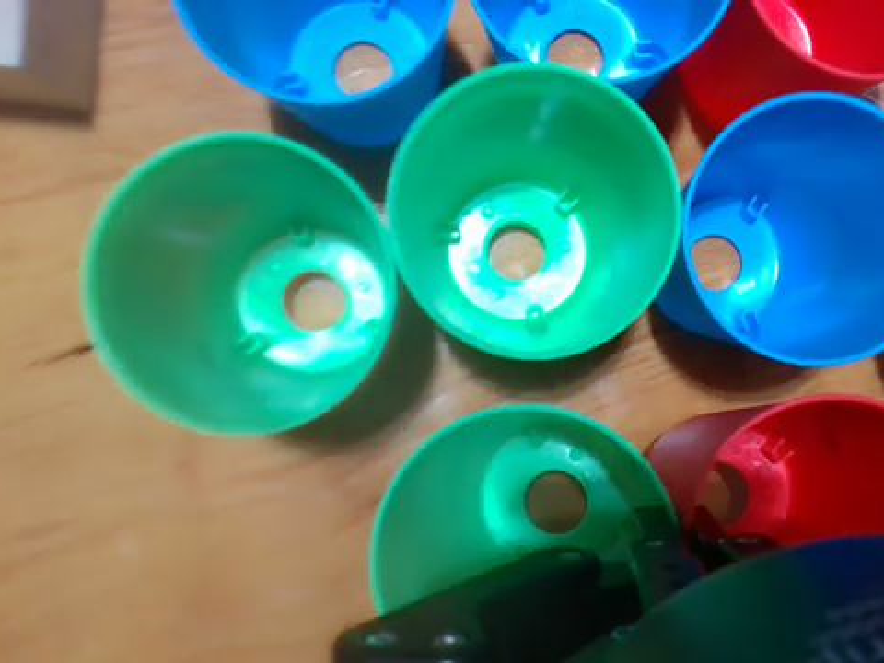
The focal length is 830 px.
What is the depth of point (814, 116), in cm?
24.0
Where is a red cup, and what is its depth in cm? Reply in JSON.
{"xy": [785, 46], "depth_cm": 22.8}
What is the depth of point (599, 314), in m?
0.262
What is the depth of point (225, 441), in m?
0.310
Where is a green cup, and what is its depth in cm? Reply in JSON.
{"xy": [531, 155], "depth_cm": 27.7}
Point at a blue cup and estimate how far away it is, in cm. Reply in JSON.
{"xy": [818, 192], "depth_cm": 27.9}
